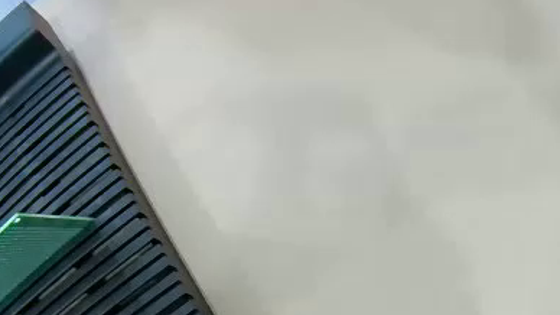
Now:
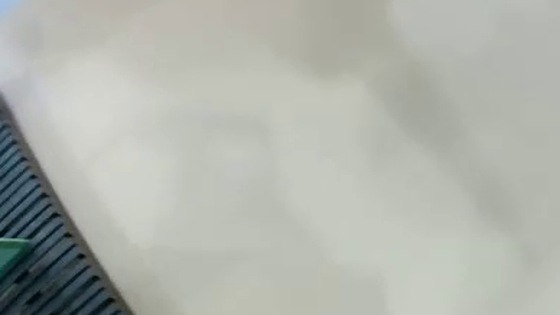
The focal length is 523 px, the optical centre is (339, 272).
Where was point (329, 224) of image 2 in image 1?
[454, 222]
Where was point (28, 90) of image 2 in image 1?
[103, 48]
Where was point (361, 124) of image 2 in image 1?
[494, 107]
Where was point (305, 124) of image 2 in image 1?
[428, 102]
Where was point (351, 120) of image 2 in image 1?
[482, 101]
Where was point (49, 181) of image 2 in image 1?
[123, 151]
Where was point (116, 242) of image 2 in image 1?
[197, 226]
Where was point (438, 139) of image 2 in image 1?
out of view
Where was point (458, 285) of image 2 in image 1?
out of view
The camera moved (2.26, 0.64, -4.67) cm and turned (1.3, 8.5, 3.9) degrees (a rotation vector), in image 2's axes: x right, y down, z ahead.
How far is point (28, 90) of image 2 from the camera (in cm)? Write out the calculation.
In image 1: (103, 48)
Lens distortion: too large to triangulate
Depth ≈ 30.3 cm
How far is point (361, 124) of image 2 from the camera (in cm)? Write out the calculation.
In image 1: (494, 107)
Lens distortion: too large to triangulate
Depth ≈ 31.2 cm
